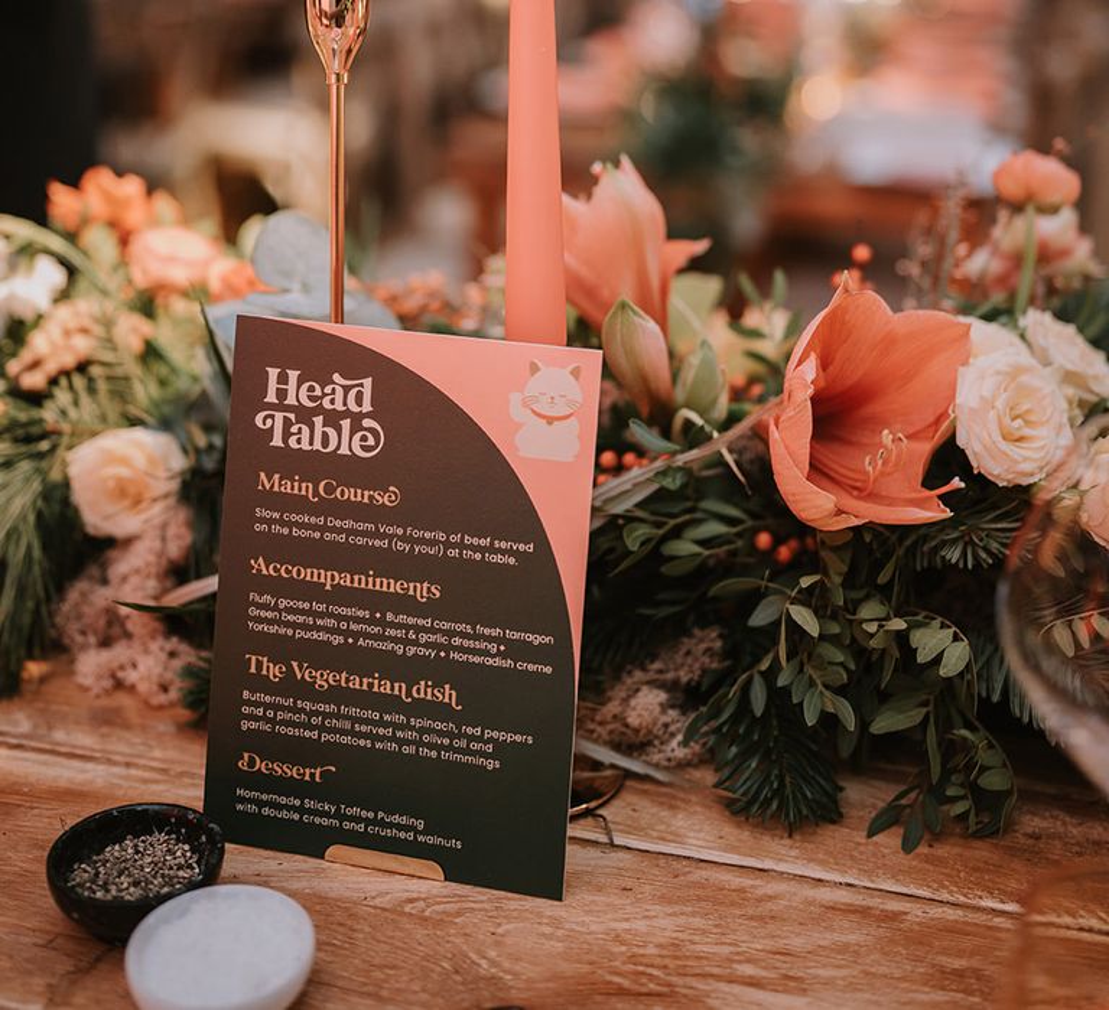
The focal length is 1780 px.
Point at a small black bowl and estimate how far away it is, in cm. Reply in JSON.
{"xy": [114, 831], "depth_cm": 78.6}
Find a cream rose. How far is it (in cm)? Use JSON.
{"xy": [1011, 419], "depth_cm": 82.0}
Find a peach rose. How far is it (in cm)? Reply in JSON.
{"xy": [1050, 253], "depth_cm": 102.5}
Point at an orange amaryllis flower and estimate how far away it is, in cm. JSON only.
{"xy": [865, 413], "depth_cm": 81.9}
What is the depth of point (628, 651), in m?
0.92
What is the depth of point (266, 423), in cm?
79.9
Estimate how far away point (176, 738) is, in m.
0.91
